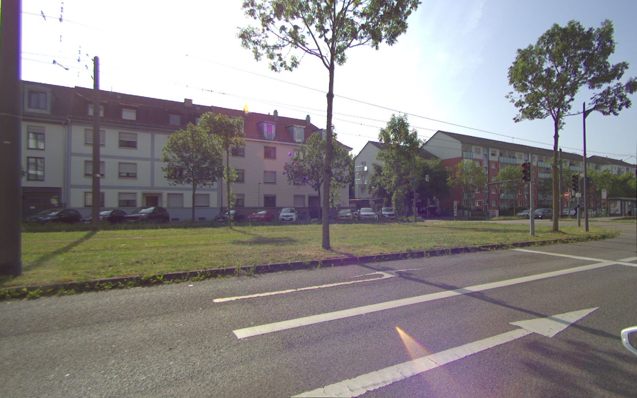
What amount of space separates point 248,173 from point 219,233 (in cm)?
2730

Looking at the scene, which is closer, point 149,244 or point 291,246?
point 291,246

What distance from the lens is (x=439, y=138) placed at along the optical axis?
70.2 metres

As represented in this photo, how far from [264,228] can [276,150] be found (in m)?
26.5

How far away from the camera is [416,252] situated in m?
9.34

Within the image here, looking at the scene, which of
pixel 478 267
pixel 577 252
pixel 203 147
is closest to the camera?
pixel 478 267

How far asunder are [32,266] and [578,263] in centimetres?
1238

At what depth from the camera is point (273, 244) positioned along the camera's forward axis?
33.3 ft

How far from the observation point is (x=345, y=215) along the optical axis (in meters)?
35.0

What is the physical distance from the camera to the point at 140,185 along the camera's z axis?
3483 centimetres

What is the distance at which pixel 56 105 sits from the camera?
107ft

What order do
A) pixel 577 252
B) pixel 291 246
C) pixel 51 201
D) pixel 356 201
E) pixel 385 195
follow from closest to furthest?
pixel 291 246
pixel 577 252
pixel 51 201
pixel 385 195
pixel 356 201

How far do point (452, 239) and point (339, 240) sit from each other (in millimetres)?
4032

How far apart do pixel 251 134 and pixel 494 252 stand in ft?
116

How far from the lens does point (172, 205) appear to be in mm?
36336

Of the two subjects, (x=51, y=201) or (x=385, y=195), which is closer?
(x=51, y=201)

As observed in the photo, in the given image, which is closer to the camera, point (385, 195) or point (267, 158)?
point (267, 158)

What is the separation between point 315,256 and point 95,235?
10.7 metres

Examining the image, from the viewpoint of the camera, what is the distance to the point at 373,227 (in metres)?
19.1

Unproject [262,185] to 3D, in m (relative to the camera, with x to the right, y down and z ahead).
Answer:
(-7.44, -1.98, 41.72)

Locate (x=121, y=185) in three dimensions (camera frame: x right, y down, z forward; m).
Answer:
(-20.73, -1.56, 33.93)

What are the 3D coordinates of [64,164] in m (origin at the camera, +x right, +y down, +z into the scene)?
(-24.80, -3.42, 31.58)

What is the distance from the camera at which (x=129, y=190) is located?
3439 cm
